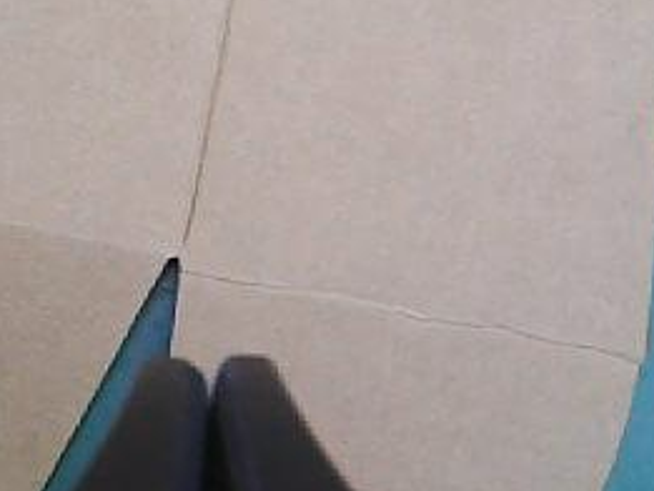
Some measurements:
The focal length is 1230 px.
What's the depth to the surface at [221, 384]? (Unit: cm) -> Somewhere near 11.3 cm.
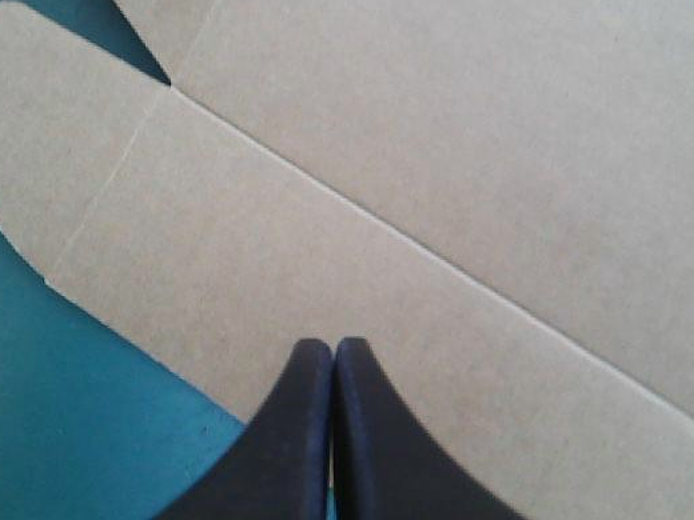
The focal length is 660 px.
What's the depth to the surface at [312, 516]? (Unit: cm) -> Somewhere near 7.0 cm.
